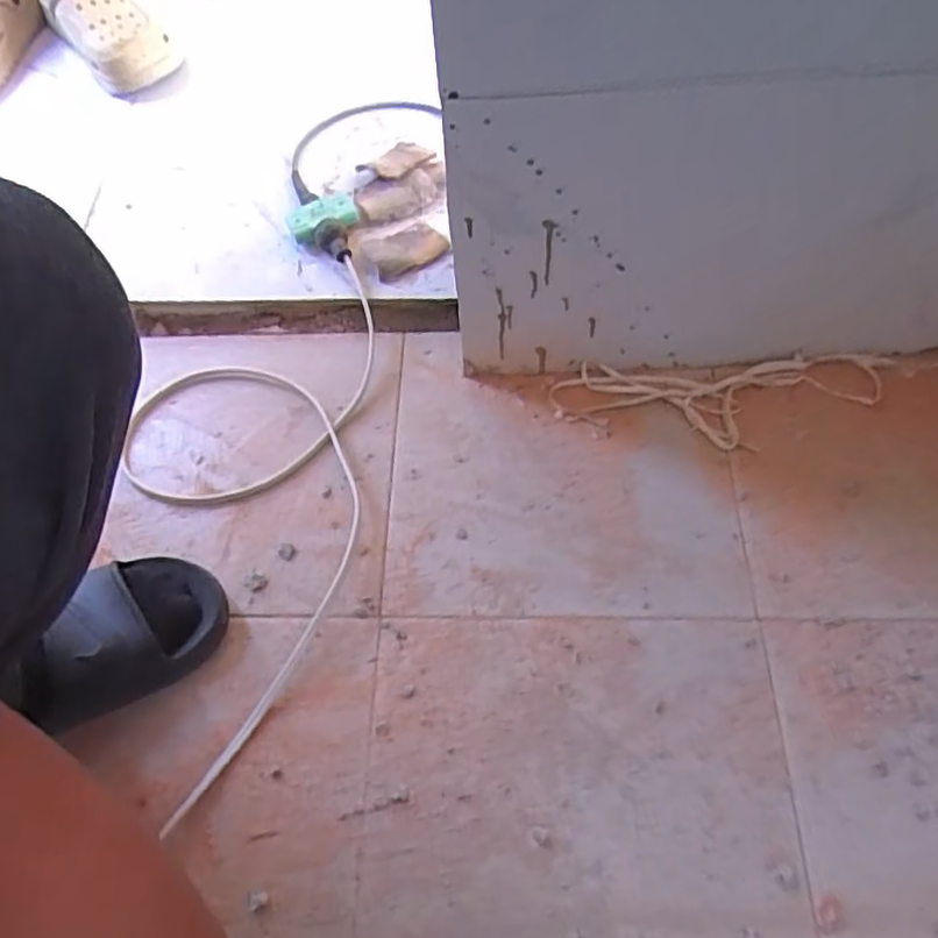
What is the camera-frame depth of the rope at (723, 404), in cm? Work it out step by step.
Edges: (552, 408), (881, 397)
Physical span parallel to the image plane ≈ 30.0 cm
Span in the image = √((881 - 552)² + (408 - 397)²) = 329 px
Focal length ≈ 710 px
Distance from the camera = focal length · physical span / span in the image = 710 · 30.0 / 329 = 64.7 cm
